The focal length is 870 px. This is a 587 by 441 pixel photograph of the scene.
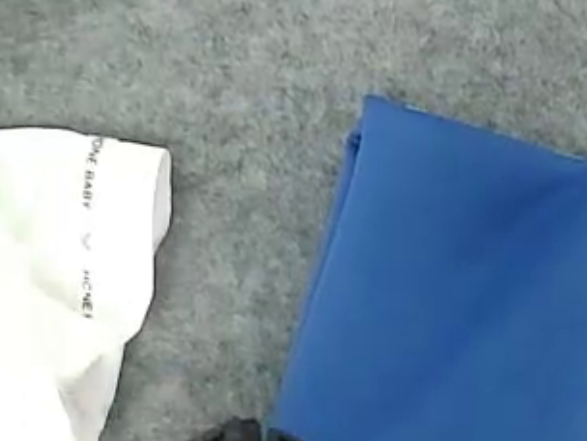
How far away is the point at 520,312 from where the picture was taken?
11.36 inches

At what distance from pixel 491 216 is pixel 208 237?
4.00 inches

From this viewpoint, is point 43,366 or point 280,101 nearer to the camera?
point 43,366

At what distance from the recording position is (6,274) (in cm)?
28.5

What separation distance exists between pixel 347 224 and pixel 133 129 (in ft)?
0.288

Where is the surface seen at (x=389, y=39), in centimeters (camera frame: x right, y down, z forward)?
(3.7, -7.0, 34.4)

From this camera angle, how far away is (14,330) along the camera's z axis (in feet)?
0.907

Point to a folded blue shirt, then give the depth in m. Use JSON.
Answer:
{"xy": [526, 351], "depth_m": 0.285}

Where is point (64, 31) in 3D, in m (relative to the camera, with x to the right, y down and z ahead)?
(-0.083, -0.068, 0.327)

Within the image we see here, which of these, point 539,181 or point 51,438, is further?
point 539,181

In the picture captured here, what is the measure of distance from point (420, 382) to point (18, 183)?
0.150m

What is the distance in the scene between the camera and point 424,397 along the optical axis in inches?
11.09

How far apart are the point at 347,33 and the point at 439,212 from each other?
0.086 m

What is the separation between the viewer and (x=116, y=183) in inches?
11.71

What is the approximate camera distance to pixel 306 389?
280mm

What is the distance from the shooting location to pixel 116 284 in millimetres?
294

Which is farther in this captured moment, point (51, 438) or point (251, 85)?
point (251, 85)

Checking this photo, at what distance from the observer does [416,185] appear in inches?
11.84
